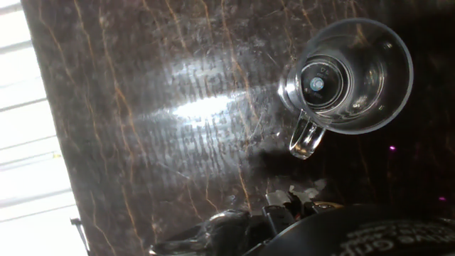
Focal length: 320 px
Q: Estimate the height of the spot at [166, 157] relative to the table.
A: roughly 0 millimetres
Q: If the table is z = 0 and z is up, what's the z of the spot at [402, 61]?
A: roughly 121 millimetres
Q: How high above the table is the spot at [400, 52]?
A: roughly 123 millimetres
